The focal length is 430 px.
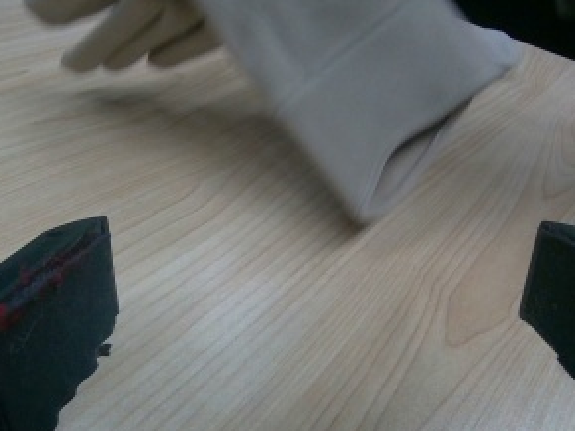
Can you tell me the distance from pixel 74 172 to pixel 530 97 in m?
0.330

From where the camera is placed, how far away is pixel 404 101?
0.179 m

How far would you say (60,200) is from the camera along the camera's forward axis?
0.189 meters

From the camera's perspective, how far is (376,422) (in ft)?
0.448

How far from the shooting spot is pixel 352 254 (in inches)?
7.46

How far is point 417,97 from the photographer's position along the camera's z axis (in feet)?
0.589

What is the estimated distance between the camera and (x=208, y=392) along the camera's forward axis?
0.447 ft

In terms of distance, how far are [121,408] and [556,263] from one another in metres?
0.123

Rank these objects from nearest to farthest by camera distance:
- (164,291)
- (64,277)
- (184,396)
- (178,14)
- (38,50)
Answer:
(64,277)
(184,396)
(164,291)
(178,14)
(38,50)

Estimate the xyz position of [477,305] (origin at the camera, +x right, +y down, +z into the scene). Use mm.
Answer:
(78, 37, 178)

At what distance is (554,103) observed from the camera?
0.337 meters

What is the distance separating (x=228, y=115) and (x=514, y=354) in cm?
19.2

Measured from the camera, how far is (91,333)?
7.5 centimetres

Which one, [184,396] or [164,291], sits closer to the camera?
[184,396]

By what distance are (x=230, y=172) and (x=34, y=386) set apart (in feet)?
0.544

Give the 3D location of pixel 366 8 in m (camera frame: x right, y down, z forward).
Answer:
(0.032, -0.083, 0.173)

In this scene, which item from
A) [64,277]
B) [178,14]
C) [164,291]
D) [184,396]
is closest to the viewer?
[64,277]

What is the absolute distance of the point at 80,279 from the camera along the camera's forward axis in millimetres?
71

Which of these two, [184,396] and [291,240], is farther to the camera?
[291,240]

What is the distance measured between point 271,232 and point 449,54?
0.105m

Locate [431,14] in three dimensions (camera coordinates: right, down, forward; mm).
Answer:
(58, -81, 175)

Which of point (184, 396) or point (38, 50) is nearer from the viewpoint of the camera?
point (184, 396)

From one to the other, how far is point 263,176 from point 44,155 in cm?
11.0
